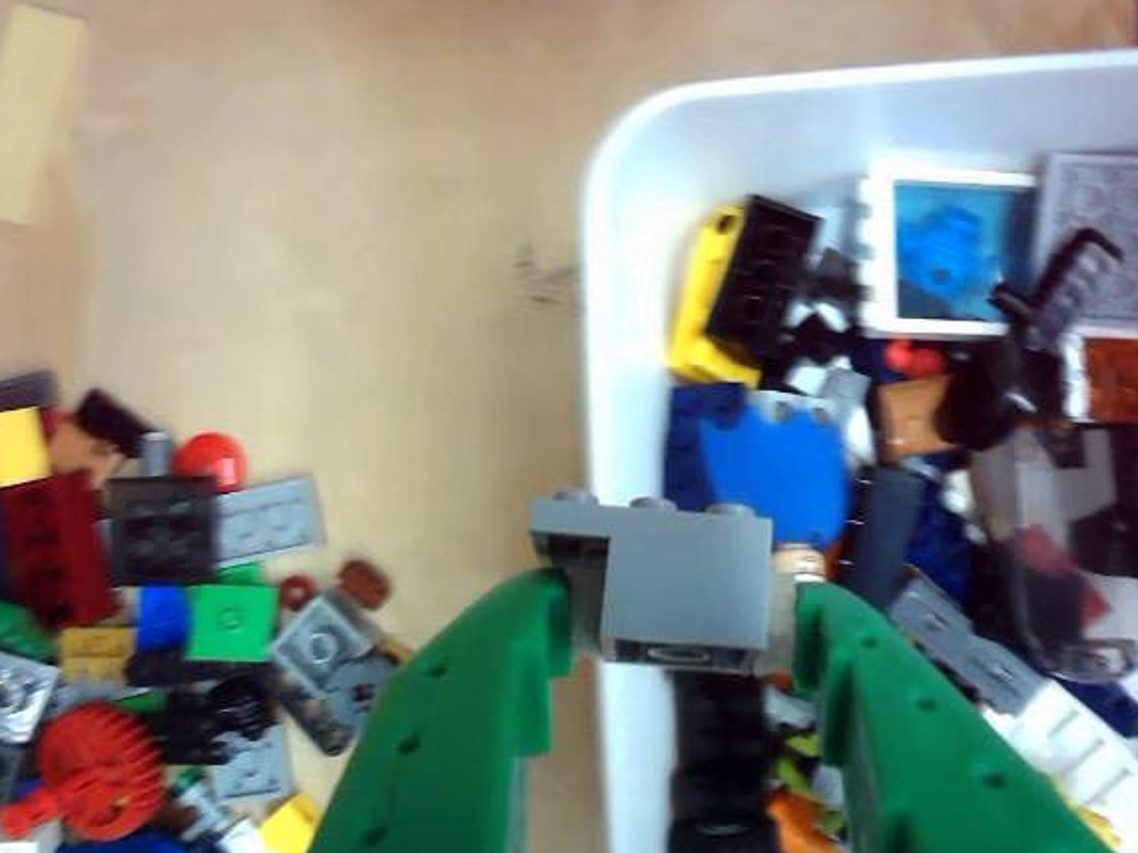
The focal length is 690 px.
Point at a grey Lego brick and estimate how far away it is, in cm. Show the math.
Location: (270, 521)
Edges: (216, 532), (319, 509)
Size in the image = √((319 − 216)² + (532 − 509)²) = 106 px
True size ≈ 3.6 cm
Distance = focal length × true size ÷ size in the image = 690 × 3.6 ÷ 106 = 23.4 cm
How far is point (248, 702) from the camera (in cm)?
24.5
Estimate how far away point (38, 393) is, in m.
0.267
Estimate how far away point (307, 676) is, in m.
0.247
